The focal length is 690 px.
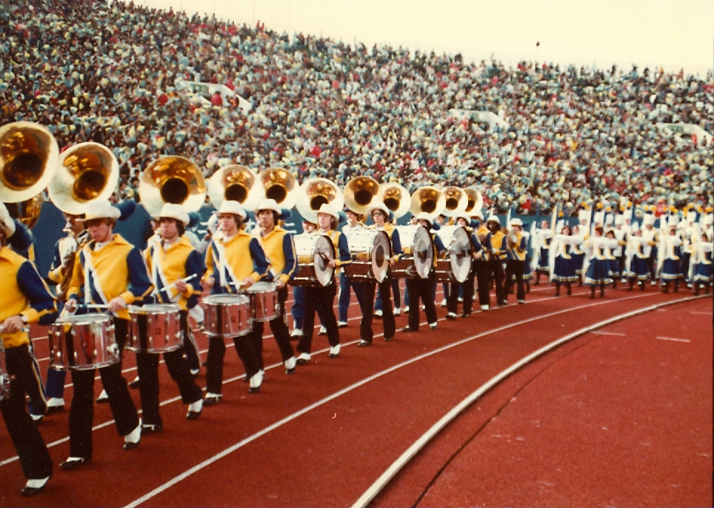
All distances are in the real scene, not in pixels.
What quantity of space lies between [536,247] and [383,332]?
11.2 metres

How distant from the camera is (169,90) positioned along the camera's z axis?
18328mm

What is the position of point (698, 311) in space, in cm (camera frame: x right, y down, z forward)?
(646, 109, 1312)

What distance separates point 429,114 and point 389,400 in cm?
2155

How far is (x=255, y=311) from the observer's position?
21.7ft

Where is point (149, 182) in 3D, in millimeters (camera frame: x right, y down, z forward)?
(-2092, -720, 6969)

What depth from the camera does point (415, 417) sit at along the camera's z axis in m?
5.91

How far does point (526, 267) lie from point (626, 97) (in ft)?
61.8

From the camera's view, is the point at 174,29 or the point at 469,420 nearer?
the point at 469,420

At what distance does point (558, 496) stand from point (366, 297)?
5.11 meters

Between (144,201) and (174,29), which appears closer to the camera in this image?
(144,201)

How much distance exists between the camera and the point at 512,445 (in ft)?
17.3

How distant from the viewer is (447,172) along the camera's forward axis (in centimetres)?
2317

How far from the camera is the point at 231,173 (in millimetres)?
8367

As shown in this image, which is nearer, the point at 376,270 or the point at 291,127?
the point at 376,270

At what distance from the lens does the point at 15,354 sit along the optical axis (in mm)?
4184

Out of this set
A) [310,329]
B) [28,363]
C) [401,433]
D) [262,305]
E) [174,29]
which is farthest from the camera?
[174,29]

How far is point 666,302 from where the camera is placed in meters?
14.3

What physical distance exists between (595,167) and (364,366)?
22.4 meters

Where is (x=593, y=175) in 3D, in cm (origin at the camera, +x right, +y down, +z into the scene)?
(935, -312, 2734)

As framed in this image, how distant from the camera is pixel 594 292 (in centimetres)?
1562

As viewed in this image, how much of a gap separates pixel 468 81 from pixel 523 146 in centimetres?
441

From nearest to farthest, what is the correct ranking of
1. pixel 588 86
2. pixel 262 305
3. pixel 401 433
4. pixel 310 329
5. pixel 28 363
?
pixel 28 363, pixel 401 433, pixel 262 305, pixel 310 329, pixel 588 86
